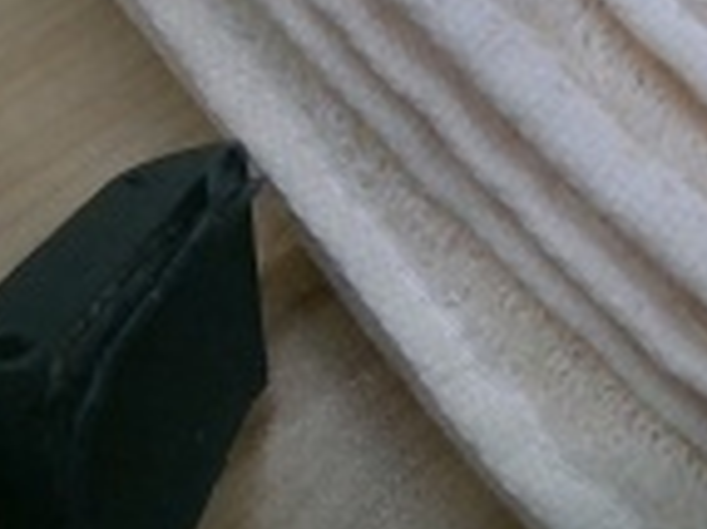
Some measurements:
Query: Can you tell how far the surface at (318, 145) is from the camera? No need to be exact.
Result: 0.09 m
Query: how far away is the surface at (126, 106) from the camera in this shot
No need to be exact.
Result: 0.12 m
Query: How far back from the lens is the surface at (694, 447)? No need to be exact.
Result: 0.08 m
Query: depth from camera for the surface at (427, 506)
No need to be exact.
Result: 0.11 m
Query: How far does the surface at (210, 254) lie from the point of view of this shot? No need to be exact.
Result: 0.08 m
